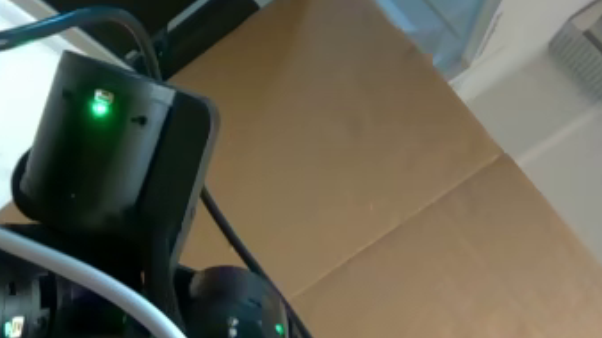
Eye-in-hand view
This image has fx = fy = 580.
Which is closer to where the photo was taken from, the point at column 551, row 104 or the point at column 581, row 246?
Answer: the point at column 581, row 246
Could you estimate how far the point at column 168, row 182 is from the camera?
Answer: 211 millimetres
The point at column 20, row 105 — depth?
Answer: 758 millimetres
